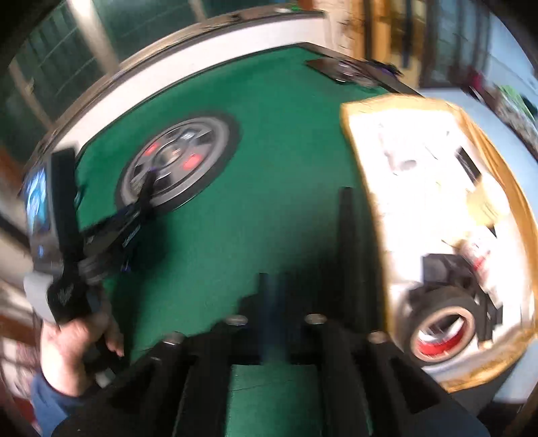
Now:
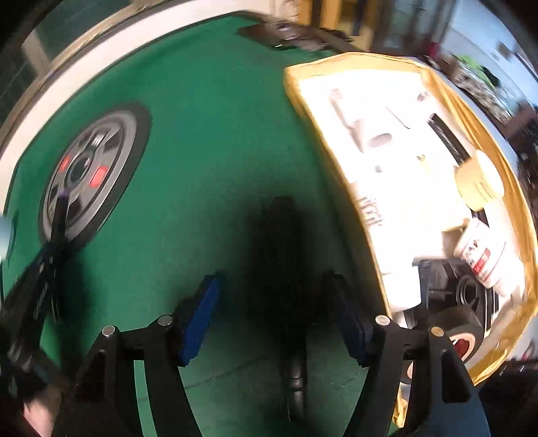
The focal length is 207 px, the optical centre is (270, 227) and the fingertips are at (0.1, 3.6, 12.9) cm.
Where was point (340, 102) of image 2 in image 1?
[382, 134]
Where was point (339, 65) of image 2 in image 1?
[384, 104]
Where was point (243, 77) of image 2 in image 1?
[313, 104]
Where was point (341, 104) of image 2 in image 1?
[383, 135]
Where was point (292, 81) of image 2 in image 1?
[344, 115]
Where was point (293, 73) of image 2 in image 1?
[346, 109]
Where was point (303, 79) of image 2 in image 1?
[353, 114]
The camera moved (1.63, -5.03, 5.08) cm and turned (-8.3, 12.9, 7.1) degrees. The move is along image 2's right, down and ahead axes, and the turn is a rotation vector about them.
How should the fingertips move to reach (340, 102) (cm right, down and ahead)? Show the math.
In image 1: (382, 134)
Lens distortion: too large to triangulate
Depth ≈ 13.9 cm
Right of the camera ≈ 5.7 cm
Down from the camera ≈ -10.2 cm
Offset = (right, down, depth) - fingertips = (5.7, -10.2, 13.9) - (0.1, 3.6, 12.9) = (5.6, -13.8, 1.0) cm
Would closing now pinch that exact spot? no
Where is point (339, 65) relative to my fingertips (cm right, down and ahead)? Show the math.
In image 1: (384, 104)
Lens distortion: too large to triangulate
Depth ≈ 14.1 cm
Right of the camera ≈ 6.5 cm
Down from the camera ≈ -15.2 cm
Offset = (right, down, depth) - fingertips = (6.5, -15.2, 14.1) - (0.1, 3.6, 12.9) = (6.4, -18.8, 1.2) cm
Would closing now pinch that exact spot? no
